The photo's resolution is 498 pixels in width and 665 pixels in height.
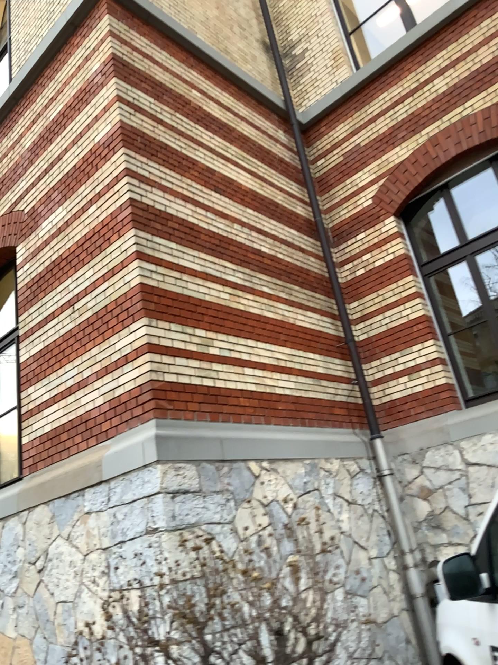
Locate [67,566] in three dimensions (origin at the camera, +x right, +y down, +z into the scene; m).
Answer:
(-1.29, 1.72, 3.92)

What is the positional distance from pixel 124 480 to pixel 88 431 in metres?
0.76

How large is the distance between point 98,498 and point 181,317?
1.50 m

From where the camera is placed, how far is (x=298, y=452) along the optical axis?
15.2 feet

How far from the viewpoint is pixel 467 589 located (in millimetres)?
2605

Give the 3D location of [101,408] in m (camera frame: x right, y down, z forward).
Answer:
(-1.15, 0.64, 4.29)

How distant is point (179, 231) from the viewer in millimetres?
4684

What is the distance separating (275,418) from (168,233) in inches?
71.3

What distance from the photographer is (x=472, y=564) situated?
268cm

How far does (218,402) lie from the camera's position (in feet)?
14.5

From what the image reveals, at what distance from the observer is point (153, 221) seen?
452cm

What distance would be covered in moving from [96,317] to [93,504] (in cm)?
148

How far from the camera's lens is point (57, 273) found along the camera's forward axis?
4926mm

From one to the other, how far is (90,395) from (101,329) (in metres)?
0.52

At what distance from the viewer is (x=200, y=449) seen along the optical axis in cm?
394

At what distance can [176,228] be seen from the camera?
15.3 feet

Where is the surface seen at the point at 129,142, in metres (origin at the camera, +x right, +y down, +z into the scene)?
(-1.04, -1.61, 4.85)
